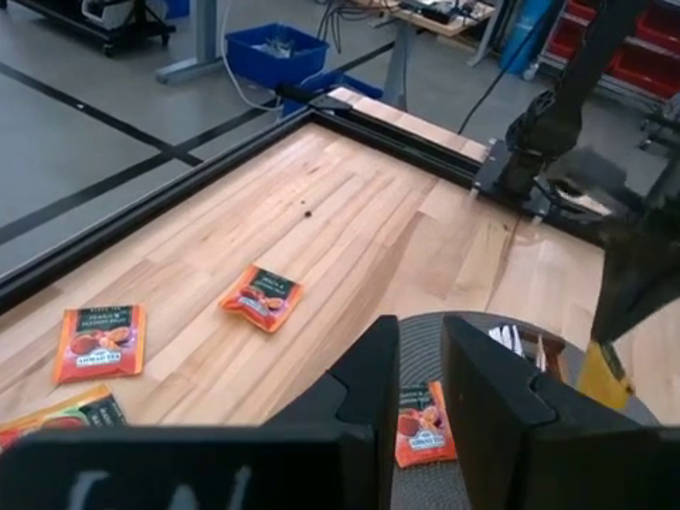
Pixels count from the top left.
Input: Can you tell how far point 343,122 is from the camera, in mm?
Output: Approximately 800 mm
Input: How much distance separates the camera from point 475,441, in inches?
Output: Approximately 3.1 in
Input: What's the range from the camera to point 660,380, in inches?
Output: Approximately 19.7 in
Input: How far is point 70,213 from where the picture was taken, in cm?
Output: Approximately 176.2 cm
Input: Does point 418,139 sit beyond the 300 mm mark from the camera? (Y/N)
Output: Y
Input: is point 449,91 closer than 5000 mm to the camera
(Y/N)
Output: Y
